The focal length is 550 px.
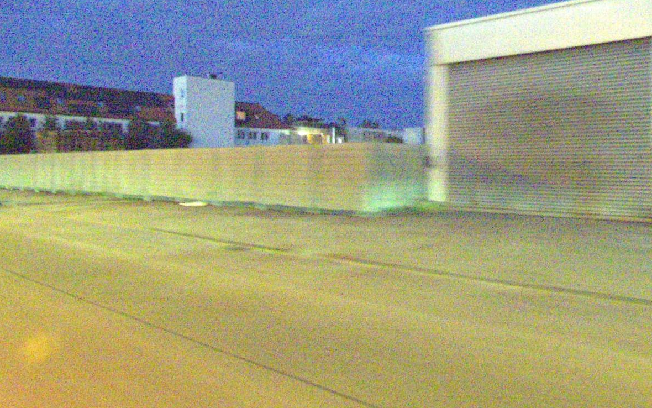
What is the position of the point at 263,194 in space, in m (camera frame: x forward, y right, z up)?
(18.29, -2.01, 0.31)

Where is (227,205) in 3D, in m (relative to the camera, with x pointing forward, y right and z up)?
(19.67, -3.41, -0.05)

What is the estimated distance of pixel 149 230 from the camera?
15.5 meters

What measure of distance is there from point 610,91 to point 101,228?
14.3 meters

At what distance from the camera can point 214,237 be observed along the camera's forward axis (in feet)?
45.3

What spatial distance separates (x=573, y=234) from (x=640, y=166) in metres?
3.07

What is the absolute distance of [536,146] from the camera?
1463 cm

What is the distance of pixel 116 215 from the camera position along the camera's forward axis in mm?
19634

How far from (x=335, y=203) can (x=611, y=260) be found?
8.48 metres

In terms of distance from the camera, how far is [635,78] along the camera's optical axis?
12.8 meters

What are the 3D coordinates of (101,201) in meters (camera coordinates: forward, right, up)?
(26.41, -10.36, 0.15)

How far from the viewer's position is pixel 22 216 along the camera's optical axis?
67.3 feet

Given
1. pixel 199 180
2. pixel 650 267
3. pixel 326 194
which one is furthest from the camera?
pixel 199 180

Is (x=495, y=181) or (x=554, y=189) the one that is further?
(x=495, y=181)

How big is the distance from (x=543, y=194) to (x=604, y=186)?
5.18ft

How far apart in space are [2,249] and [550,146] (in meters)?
13.0

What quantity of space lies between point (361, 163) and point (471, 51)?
4.74 metres

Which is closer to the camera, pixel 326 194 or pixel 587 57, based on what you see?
pixel 587 57

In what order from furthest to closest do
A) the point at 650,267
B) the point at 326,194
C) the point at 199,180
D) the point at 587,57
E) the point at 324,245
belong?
the point at 199,180
the point at 326,194
the point at 587,57
the point at 324,245
the point at 650,267

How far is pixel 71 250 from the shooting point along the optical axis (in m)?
11.6

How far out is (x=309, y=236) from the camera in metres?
13.0

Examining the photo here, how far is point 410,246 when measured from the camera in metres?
11.2

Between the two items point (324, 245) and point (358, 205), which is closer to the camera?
point (324, 245)
